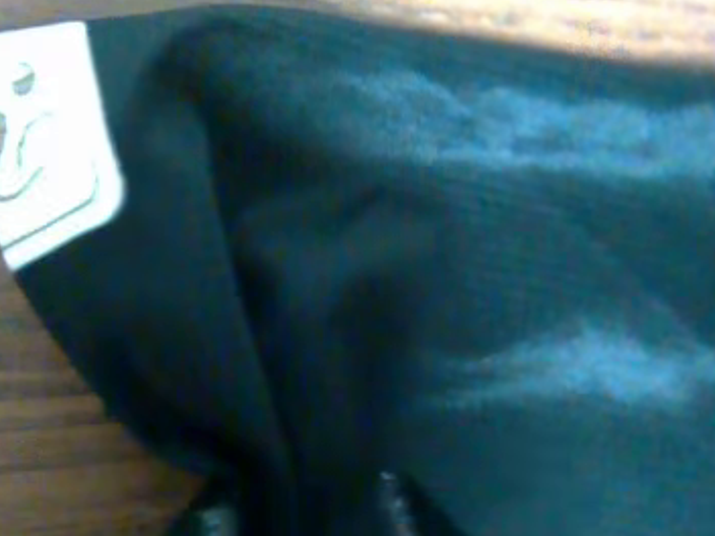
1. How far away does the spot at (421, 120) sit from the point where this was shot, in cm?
About 11.1 centimetres.
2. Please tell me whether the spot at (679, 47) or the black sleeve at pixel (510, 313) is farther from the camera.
The spot at (679, 47).
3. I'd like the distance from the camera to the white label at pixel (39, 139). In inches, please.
About 3.7 inches.
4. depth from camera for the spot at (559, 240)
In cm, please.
About 11.6 centimetres.
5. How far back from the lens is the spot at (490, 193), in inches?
About 4.4 inches.
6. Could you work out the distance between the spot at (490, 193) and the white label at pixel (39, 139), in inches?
About 2.8 inches.
